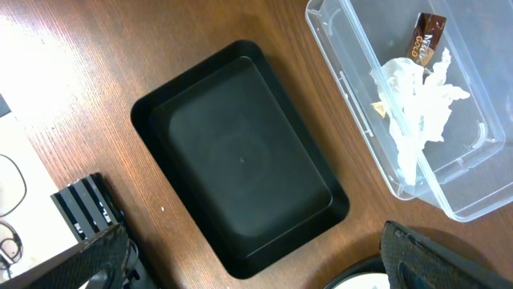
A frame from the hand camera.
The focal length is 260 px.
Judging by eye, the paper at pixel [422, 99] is 0.339 meters from the camera.
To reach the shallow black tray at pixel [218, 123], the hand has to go left.
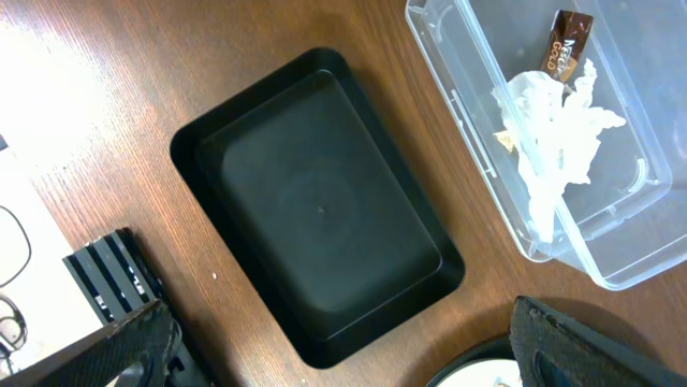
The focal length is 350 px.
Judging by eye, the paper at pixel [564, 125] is 0.339 meters from the camera.
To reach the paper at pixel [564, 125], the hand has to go right.
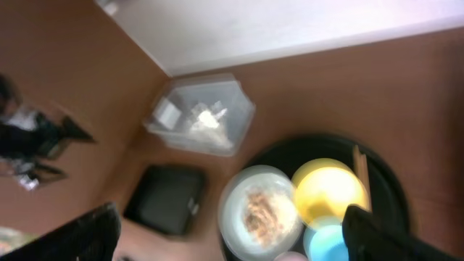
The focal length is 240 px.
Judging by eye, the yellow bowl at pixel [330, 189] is 0.453 meters from the camera.
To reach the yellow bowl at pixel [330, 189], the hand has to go right.
